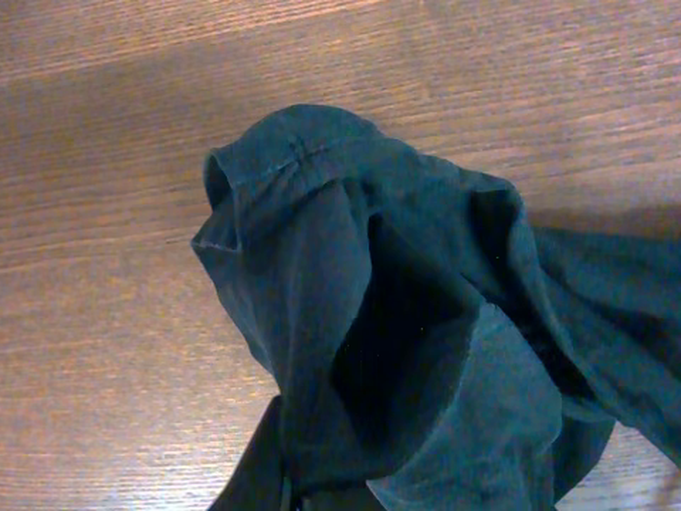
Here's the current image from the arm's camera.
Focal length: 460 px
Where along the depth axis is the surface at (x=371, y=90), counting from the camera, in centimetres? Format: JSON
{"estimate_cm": 22.7}
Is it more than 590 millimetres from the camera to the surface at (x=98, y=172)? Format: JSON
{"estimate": false}
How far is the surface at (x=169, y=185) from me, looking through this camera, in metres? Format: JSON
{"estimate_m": 0.235}
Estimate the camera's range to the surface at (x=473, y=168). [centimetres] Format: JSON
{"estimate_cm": 22.1}
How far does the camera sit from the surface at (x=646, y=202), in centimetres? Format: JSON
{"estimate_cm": 21.4}
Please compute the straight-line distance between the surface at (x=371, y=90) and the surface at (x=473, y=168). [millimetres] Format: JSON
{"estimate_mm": 62}
